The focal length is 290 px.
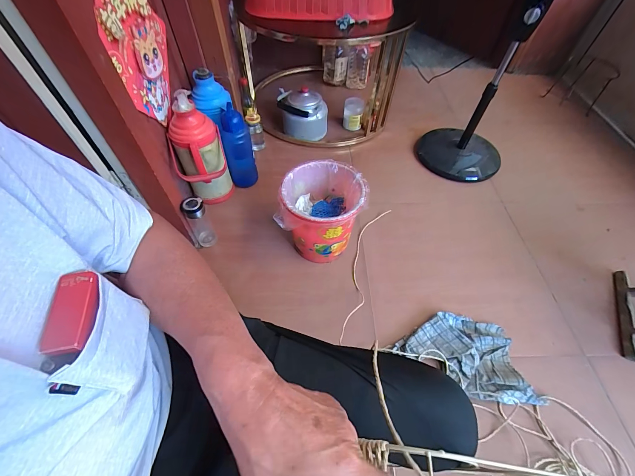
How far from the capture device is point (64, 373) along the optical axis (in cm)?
18.5

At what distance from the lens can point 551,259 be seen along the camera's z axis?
991 millimetres

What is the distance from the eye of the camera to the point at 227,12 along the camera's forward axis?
101.5 centimetres

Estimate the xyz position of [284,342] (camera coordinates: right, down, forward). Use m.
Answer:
(-0.048, 0.151, 0.412)

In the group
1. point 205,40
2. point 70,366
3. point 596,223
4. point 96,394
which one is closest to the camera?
point 70,366

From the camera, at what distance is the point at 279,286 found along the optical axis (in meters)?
0.924

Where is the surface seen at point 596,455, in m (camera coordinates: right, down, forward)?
(0.642, 0.501, 0.657)

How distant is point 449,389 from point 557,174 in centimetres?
131.9

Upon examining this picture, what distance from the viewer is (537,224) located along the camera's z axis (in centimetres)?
106.8

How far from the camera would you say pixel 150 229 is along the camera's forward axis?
31.4 centimetres

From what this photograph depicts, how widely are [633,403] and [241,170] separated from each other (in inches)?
54.02

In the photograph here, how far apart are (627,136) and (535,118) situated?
0.416m

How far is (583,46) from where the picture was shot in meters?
1.720

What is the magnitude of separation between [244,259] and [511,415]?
86.3 cm

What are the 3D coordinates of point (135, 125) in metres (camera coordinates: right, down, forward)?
(-0.419, -0.259, 0.656)

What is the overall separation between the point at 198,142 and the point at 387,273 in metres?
0.744

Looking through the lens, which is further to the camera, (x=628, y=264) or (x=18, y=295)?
(x=628, y=264)

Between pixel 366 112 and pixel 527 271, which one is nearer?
pixel 527 271

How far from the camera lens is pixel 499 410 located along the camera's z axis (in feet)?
2.358

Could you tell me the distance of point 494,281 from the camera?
0.946 m

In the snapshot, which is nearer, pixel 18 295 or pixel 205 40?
pixel 18 295

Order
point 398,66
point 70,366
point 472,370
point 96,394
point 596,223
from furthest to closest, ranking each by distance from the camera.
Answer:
point 398,66, point 596,223, point 472,370, point 96,394, point 70,366

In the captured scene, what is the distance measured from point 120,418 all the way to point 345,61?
5.889 ft
